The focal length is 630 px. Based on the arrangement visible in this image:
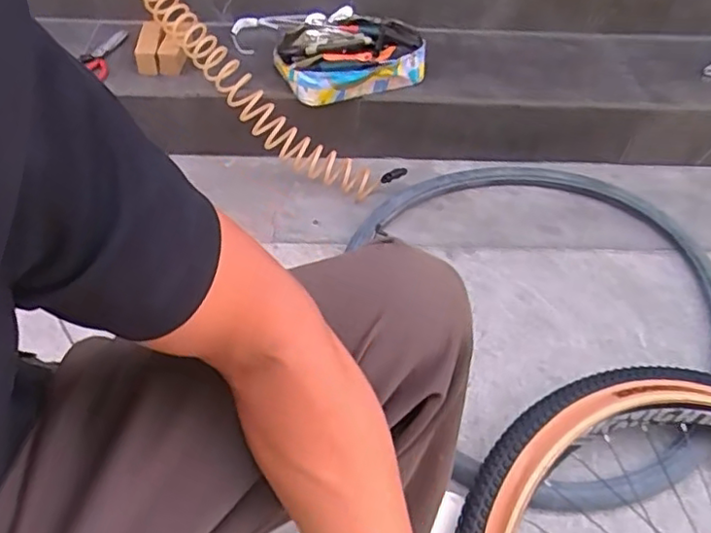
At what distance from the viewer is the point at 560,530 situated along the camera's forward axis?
87.9 cm

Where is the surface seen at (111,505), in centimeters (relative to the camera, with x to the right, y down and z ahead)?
(-15.6, 15.1, 39.7)

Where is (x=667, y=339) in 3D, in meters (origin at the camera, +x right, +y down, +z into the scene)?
(0.502, 0.115, 1.083)

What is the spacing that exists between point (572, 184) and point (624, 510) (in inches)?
26.22

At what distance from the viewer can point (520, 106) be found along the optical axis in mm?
1300

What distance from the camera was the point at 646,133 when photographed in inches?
51.80

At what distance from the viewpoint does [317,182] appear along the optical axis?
1283mm

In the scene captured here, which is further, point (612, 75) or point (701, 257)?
point (612, 75)

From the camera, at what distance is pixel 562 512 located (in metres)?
0.890

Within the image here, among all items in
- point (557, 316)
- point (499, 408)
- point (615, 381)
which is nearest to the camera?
point (615, 381)

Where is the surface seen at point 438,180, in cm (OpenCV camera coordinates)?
(16.8, -17.9, 130.1)

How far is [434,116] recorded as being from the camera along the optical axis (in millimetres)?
1319

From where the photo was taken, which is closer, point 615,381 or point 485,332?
point 615,381

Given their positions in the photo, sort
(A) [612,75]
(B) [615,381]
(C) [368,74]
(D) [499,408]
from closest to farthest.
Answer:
1. (B) [615,381]
2. (D) [499,408]
3. (C) [368,74]
4. (A) [612,75]

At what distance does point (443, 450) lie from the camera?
0.589 m

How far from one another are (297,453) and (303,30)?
1.169 meters

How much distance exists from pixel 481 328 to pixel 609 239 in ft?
1.142

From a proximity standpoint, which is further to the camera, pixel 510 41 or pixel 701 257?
pixel 510 41

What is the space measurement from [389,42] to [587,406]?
0.842 m

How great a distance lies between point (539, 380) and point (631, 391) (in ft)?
0.518

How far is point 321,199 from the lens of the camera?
4.182 ft

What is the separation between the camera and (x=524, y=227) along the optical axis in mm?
1236

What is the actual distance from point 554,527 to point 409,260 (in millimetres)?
582
